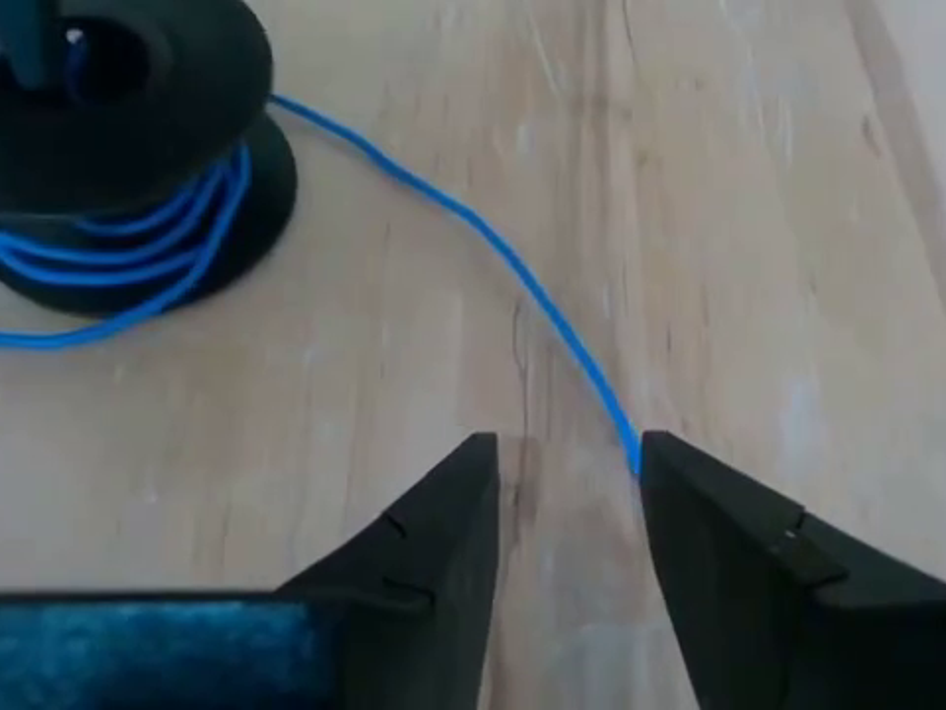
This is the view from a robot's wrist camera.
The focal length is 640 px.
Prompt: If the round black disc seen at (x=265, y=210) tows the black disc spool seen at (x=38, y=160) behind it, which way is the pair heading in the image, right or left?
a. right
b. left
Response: a

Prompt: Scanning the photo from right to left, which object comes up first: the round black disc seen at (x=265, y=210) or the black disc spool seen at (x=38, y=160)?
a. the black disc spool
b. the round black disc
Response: b

